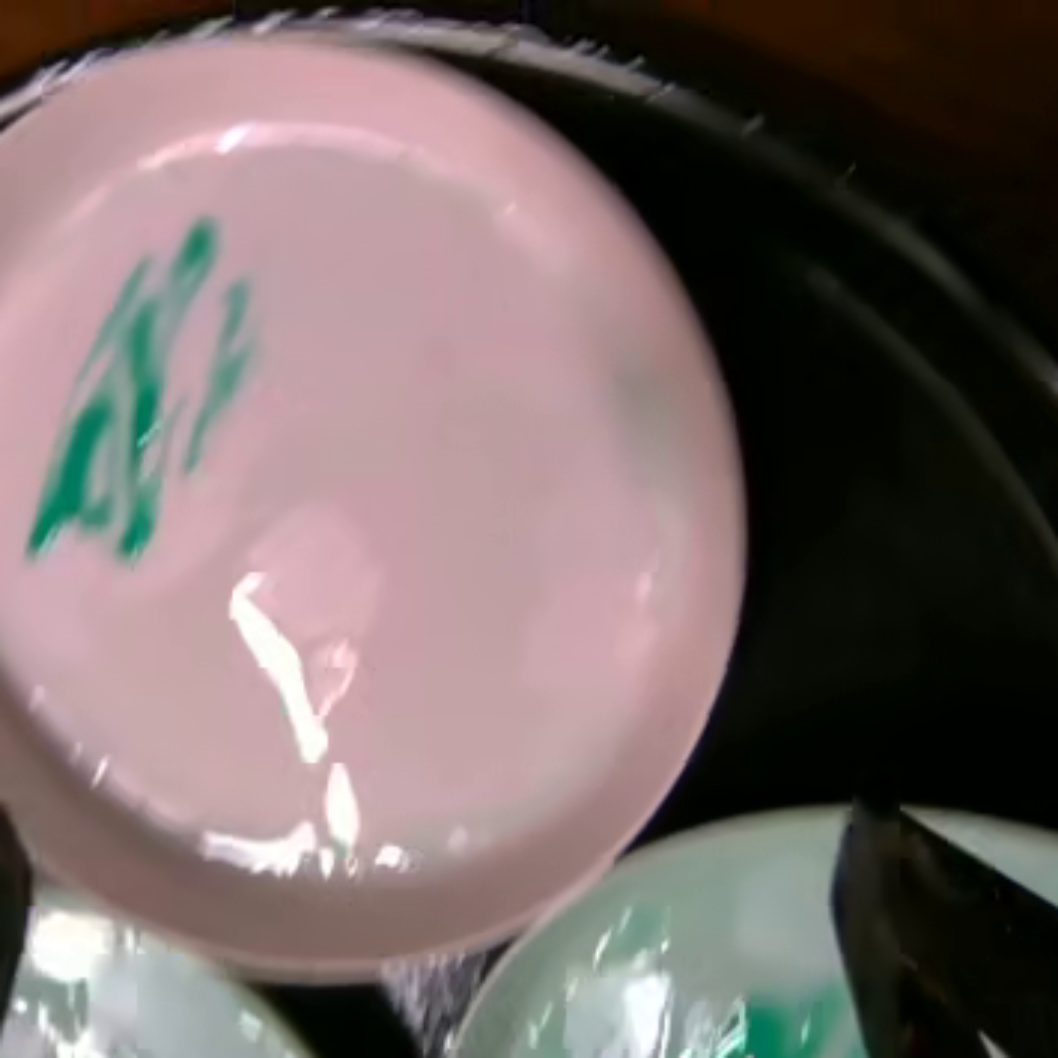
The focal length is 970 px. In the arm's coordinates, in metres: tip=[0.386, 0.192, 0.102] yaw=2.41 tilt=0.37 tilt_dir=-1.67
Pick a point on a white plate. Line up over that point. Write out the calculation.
White plate: pixel (293, 466)
Going straight down, the gripper lands at: (530, 649)
Error right in the picture ≈ -0.049 m
Error up in the picture ≈ 0.035 m
Picture right, in the arm's axes = (cos(yaw), sin(yaw)) = (cos(2.41), sin(2.41)) = (-0.744, 0.668)
Picture up, in the arm's axes = (-sin(yaw), cos(yaw)) = (-0.668, -0.744)
Move = error right · picture right + error up · picture up = -0.049 · (-0.744, 0.668) + 0.035 · (-0.668, -0.744) = (0.013, -0.059) m
Target = tip + move = (0.386, 0.192) + (0.013, -0.059) = (0.399, 0.133) m
Distance to move = √(0.013² + (-0.059)²) = 0.060 m
Lined up before the move (within 0.02 m)? 0.060 ≥ 0.02, so no
